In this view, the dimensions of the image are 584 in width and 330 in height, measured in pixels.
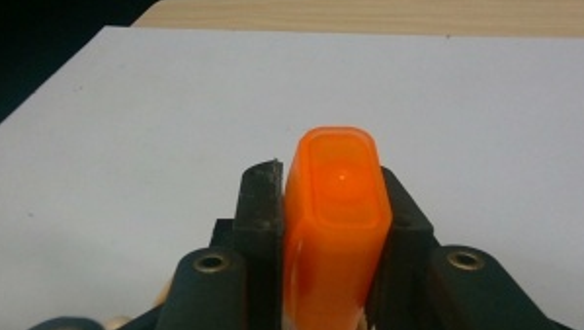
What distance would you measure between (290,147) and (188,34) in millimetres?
217

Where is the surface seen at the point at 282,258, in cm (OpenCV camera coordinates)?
(-0.2, 1.6, 7.4)

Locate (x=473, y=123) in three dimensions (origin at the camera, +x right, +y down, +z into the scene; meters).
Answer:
(0.105, -0.024, 0.250)

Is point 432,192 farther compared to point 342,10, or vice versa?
point 342,10

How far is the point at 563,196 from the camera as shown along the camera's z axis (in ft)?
0.677

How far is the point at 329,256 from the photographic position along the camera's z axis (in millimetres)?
71

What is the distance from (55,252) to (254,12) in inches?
12.10

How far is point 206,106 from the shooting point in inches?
13.41

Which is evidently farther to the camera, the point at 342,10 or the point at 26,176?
the point at 342,10

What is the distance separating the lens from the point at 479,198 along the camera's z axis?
21.9cm

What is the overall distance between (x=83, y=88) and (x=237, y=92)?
0.185 m

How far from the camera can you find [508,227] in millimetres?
204

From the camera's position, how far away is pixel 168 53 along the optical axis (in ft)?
1.355

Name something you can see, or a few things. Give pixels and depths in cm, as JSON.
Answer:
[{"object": "orange marker", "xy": [331, 231], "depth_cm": 6.9}]

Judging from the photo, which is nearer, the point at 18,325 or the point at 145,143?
the point at 18,325

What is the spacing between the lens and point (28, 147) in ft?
1.237

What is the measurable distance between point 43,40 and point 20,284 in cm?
91.3

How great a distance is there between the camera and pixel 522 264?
0.192 m
